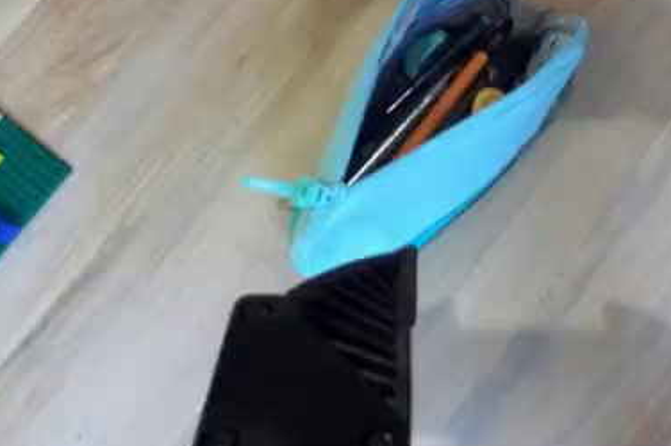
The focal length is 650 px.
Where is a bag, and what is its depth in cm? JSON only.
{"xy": [359, 220], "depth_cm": 38.4}
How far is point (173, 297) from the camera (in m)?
0.460
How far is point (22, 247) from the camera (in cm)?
48.1
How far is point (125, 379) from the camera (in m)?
0.451
